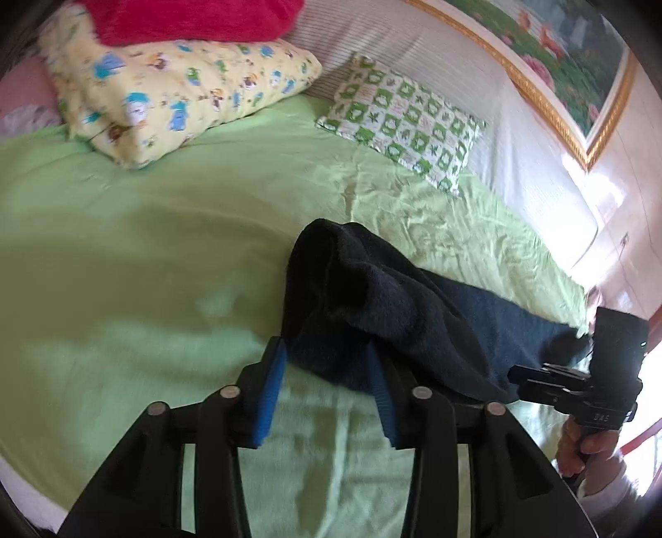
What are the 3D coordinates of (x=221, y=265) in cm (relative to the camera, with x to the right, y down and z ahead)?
(-6.9, -0.8, 15.9)

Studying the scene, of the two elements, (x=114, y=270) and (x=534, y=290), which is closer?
(x=114, y=270)

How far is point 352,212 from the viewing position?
0.901 feet

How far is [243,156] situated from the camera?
26.4 centimetres

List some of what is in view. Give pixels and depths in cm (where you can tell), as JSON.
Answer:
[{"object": "red blanket", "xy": [186, 16]}, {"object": "green bed sheet", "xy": [166, 248], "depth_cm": 14.8}, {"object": "green checked pillow", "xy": [405, 124], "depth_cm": 43.9}, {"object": "yellow cartoon-print pillow", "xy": [173, 82]}]

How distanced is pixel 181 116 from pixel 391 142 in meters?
0.40

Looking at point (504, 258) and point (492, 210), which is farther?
point (492, 210)

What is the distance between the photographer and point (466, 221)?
0.46 metres

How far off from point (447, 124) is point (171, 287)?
0.58 meters

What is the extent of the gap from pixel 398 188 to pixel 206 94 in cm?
31.8

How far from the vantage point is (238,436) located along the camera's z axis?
0.204 feet

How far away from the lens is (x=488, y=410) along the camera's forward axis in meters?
0.06

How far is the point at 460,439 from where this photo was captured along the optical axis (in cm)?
6.2

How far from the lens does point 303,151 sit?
0.34 metres

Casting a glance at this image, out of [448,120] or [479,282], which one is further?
[448,120]

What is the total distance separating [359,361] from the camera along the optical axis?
0.14m

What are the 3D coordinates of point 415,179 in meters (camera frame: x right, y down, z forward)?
(0.177, -0.195, 0.459)

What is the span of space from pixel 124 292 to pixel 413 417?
0.16 meters
